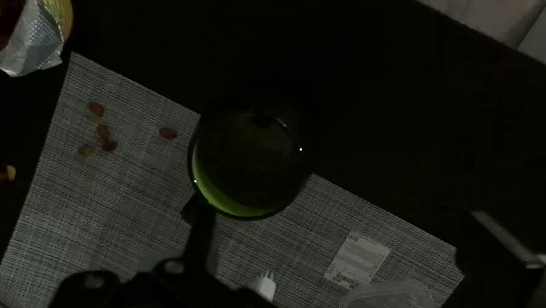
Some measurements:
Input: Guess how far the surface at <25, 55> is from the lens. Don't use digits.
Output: Thirty-eight centimetres.
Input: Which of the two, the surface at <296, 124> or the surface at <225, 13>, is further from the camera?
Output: The surface at <225, 13>.
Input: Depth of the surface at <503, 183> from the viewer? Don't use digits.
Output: Forty-two centimetres.
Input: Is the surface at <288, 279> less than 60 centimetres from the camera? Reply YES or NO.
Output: YES.
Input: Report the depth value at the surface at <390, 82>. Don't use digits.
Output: Forty-one centimetres.
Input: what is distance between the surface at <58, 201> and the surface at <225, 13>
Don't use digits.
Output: Twenty-eight centimetres.
